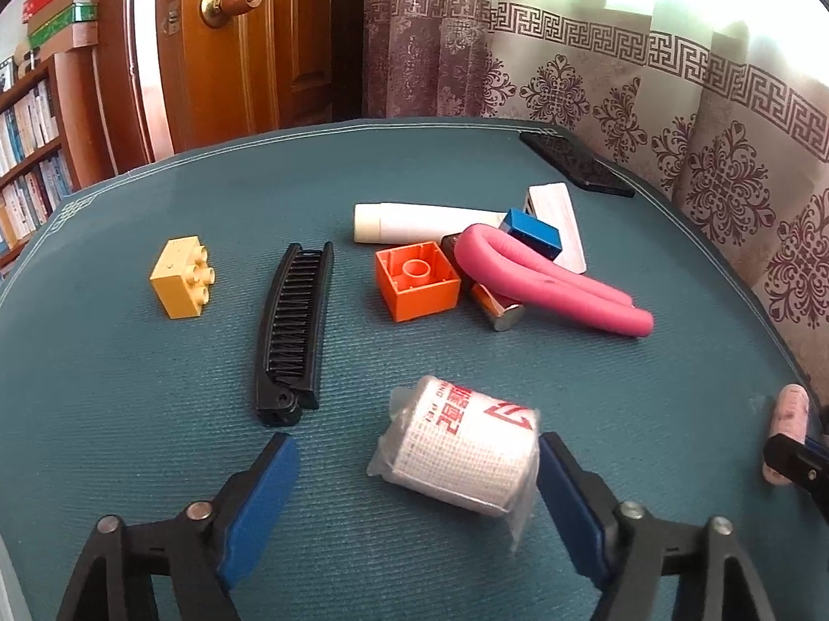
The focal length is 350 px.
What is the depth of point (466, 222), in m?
0.200
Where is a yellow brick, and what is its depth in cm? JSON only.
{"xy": [184, 276], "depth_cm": 14.3}
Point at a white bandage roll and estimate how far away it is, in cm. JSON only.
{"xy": [460, 457], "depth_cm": 9.6}
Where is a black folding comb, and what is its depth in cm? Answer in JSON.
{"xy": [295, 330], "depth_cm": 14.2}
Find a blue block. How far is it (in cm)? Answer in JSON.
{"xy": [532, 233], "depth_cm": 16.6}
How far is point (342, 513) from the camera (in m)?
0.110
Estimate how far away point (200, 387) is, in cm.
13.6
